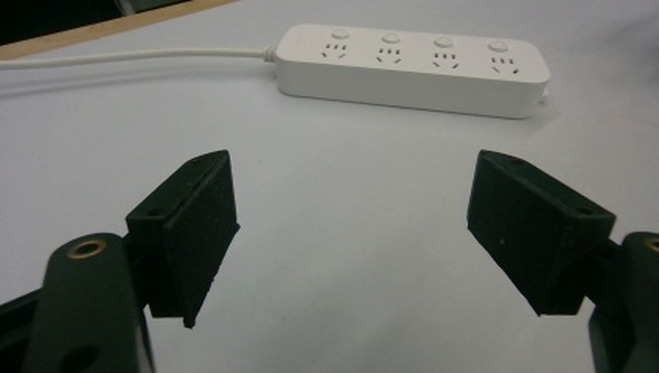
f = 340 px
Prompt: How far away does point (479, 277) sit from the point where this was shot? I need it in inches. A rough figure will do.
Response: ~7 in.

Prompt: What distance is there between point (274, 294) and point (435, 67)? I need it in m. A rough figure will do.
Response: ~0.20 m.

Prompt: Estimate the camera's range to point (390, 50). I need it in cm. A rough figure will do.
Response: ~27 cm.

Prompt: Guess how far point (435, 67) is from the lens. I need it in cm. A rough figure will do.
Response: ~25 cm.

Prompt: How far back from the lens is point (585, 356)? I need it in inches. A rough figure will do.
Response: ~6 in.

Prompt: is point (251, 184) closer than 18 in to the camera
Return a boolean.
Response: True

